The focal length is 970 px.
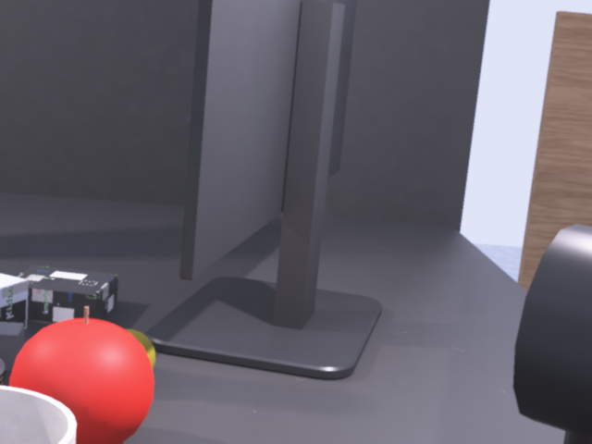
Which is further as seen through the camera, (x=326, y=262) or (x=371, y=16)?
(x=371, y=16)

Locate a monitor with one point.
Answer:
[264,176]

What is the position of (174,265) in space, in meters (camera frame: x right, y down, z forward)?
(-0.128, 0.046, 1.019)

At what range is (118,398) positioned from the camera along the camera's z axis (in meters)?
0.543

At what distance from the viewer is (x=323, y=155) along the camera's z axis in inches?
31.67

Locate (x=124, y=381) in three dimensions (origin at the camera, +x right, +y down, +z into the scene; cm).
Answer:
(-9.7, 9.0, 54.6)

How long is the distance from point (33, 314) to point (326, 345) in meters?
0.245

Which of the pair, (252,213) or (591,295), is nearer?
(591,295)

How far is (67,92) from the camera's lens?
1295mm

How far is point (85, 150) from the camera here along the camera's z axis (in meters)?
1.313

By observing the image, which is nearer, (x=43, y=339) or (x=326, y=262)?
(x=43, y=339)

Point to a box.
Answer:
[68,293]

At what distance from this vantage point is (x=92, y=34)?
1.282 m

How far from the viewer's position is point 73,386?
534mm

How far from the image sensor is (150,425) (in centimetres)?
62.0

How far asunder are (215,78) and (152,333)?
10.79 inches

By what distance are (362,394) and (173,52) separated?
0.718 meters

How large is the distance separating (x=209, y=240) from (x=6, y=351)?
0.191 m

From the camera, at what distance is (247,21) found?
2.027 feet
